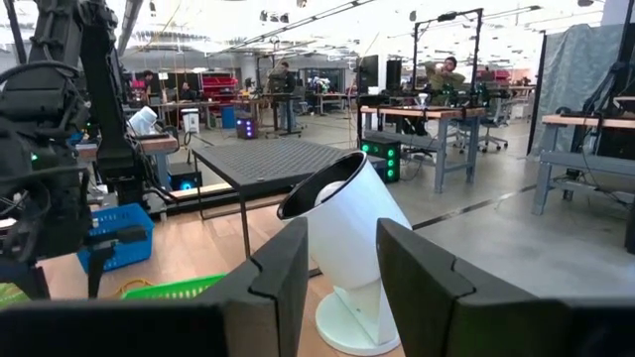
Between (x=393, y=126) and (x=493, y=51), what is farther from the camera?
(x=493, y=51)

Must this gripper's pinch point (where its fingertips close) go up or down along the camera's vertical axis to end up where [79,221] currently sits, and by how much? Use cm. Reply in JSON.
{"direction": "down", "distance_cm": 3.0}

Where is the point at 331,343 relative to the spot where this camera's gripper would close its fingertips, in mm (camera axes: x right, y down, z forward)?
(6, 157, 228)

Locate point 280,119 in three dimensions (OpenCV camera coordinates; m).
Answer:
(-0.582, -0.921, 5.253)

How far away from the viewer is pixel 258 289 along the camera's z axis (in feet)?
0.197

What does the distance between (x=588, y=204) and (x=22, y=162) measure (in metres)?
3.700

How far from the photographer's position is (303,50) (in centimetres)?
510.6

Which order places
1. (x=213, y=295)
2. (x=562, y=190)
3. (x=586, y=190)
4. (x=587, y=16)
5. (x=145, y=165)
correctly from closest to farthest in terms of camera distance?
(x=213, y=295)
(x=145, y=165)
(x=586, y=190)
(x=562, y=190)
(x=587, y=16)

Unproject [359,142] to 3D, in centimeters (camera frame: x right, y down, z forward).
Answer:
(53.9, -42.0, 400.4)

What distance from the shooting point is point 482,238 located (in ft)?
7.513

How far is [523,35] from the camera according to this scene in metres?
4.480

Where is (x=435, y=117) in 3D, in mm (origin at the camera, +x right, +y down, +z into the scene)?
(1146, -565, 3103)

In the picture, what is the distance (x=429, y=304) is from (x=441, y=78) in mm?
3745

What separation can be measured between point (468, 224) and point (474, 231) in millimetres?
122

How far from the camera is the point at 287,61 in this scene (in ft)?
16.677

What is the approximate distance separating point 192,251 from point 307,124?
184.99 inches

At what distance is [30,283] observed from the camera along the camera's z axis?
350 mm

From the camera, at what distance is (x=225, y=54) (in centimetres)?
501.6

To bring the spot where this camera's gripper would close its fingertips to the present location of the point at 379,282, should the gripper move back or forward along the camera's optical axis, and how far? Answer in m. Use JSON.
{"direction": "forward", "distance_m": 0.192}

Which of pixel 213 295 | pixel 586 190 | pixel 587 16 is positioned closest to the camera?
pixel 213 295

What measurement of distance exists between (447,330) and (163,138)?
206.5 centimetres

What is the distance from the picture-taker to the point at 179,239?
596 millimetres

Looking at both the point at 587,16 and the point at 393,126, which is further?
the point at 587,16

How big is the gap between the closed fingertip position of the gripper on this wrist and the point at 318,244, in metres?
0.193

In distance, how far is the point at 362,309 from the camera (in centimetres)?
34.4

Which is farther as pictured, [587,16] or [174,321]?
[587,16]

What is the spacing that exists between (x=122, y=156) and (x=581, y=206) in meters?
3.495
